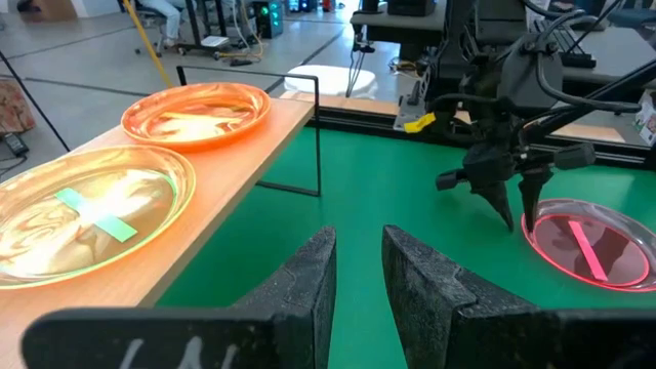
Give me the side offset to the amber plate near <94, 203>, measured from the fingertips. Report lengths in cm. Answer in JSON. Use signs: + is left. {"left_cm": 19.9}
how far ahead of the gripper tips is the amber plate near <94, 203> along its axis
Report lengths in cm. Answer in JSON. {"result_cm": 14.5}
